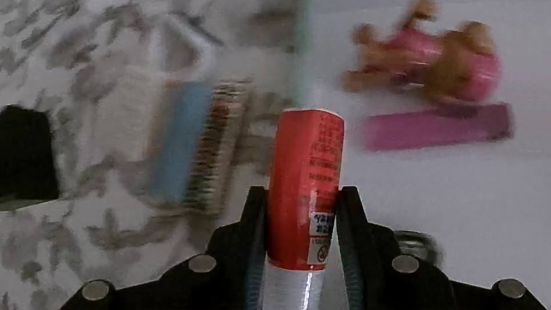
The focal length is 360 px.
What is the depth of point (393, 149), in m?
0.183
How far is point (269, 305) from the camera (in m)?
0.106
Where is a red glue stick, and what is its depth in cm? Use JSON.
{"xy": [304, 187], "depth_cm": 10.5}
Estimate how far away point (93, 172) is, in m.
0.224
